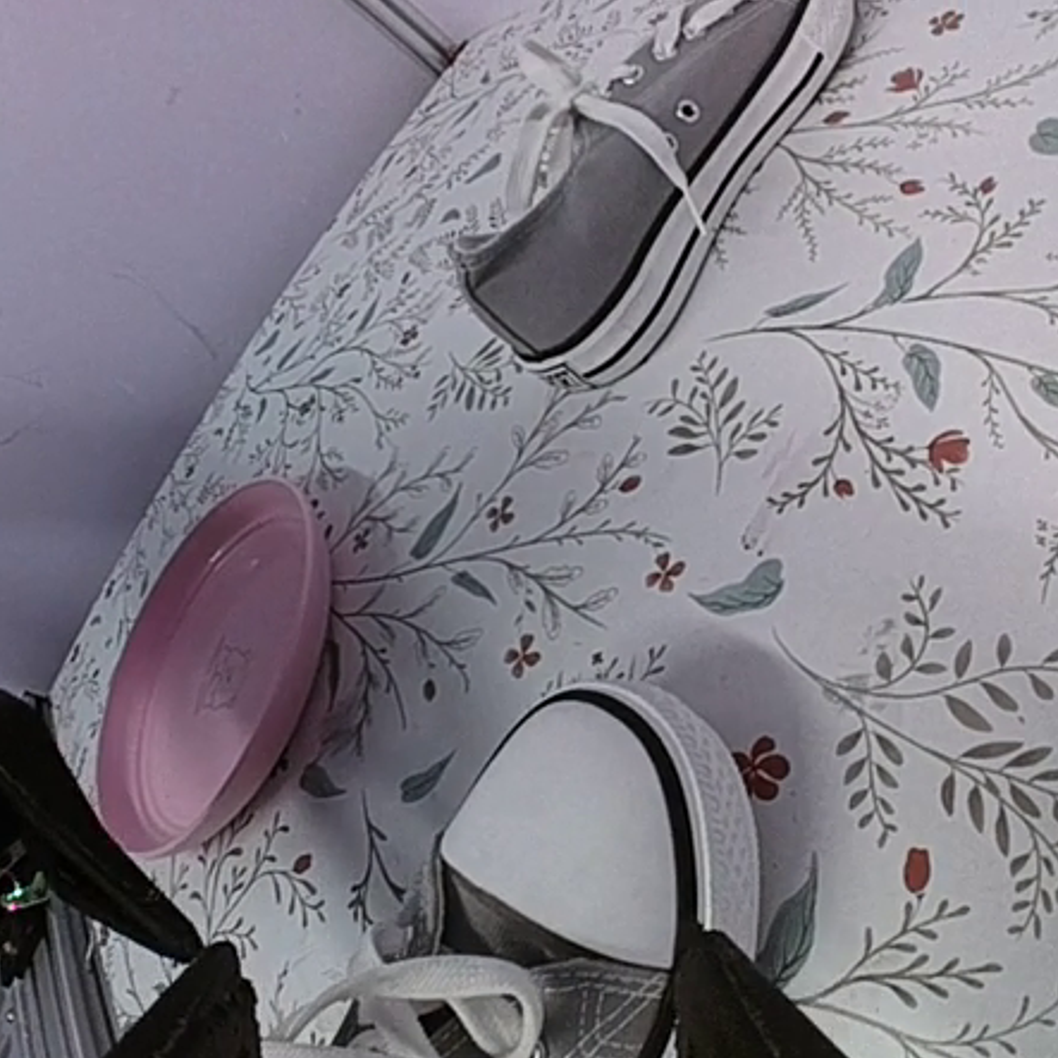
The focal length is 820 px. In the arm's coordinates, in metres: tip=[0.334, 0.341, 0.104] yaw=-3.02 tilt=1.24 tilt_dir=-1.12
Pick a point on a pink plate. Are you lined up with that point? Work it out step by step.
Pink plate: at (220, 660)
Going straight down, the gripper lands at: (780, 1003)
Offset right in the picture ≈ -0.248 m
Offset up in the picture ≈ 0.193 m
Picture right, in the arm's axes = (cos(yaw), sin(yaw)) = (cos(-3.02), sin(-3.02)) = (-0.993, -0.121)
Picture up, in the arm's axes = (-sin(yaw), cos(yaw)) = (0.121, -0.993)
Move = offset right · picture right + offset up · picture up = -0.248 · (-0.993, -0.121) + 0.193 · (0.121, -0.993) = (0.270, -0.162) m
Goal = tip + move = (0.334, 0.341) + (0.270, -0.162) = (0.604, 0.179) m
Distance to move = √(0.270² + (-0.162)²) = 0.315 m
Lined up (within 0.02 m)? 0.315 ≥ 0.02, so no
